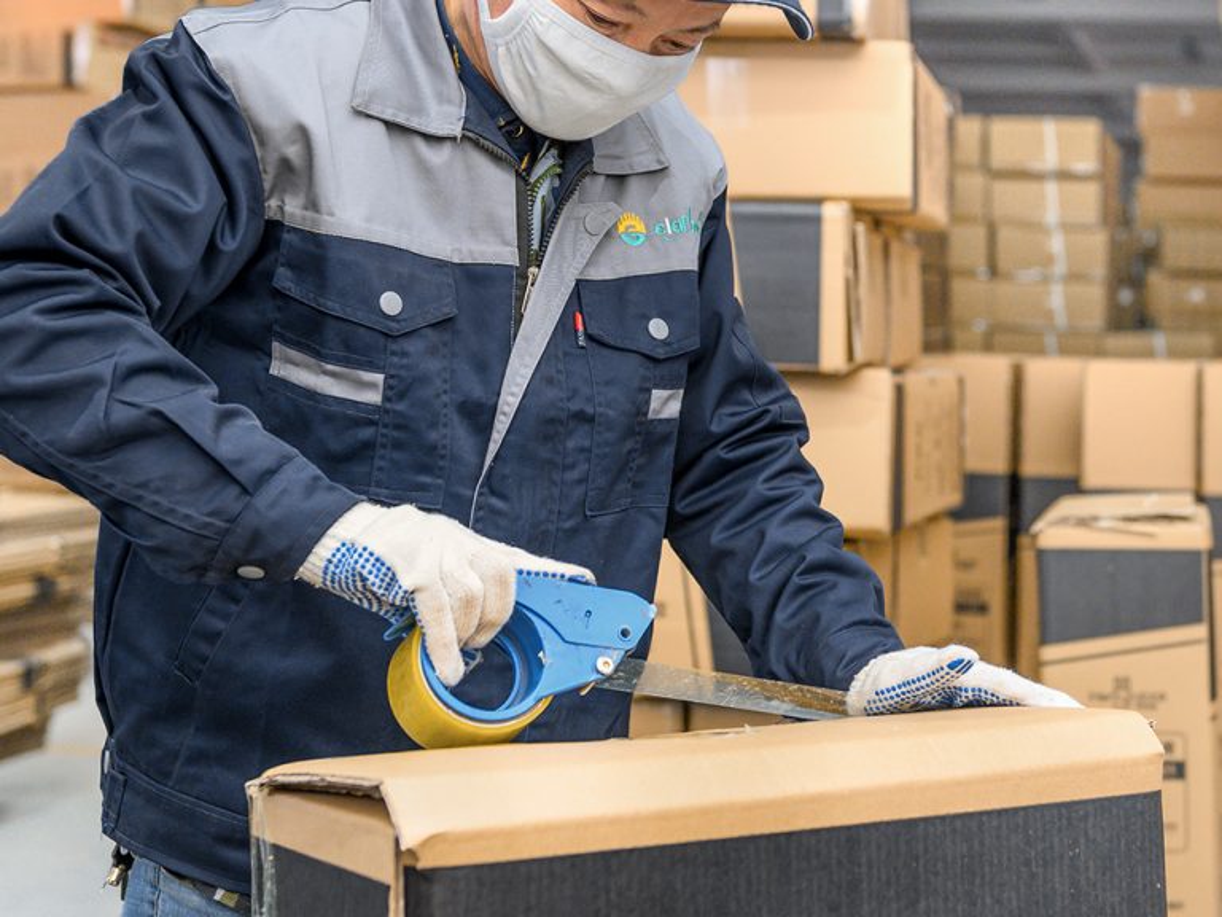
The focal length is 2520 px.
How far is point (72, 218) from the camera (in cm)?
205.0
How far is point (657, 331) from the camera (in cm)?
234.8
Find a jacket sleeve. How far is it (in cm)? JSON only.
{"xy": [762, 505], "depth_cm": 242.1}
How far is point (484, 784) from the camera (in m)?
1.831
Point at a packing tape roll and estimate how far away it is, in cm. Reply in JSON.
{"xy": [438, 714], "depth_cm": 199.4}
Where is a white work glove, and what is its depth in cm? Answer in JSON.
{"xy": [425, 577], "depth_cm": 198.8}
